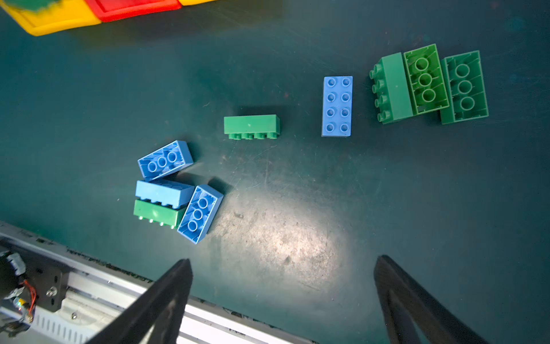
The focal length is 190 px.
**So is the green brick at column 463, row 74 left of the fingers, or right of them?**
To grasp the green brick at column 463, row 74, the jaws have to slide right.

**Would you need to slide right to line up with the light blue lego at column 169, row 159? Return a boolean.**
False

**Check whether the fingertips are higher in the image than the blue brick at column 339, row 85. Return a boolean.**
False.

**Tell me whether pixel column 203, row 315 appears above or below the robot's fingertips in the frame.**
In the frame, pixel column 203, row 315 is below the robot's fingertips.

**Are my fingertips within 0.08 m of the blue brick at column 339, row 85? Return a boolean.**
False

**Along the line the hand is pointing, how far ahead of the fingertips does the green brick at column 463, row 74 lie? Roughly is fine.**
The forward offset of the green brick at column 463, row 74 from the gripper's fingertips along the tool axis is 0.16 m.

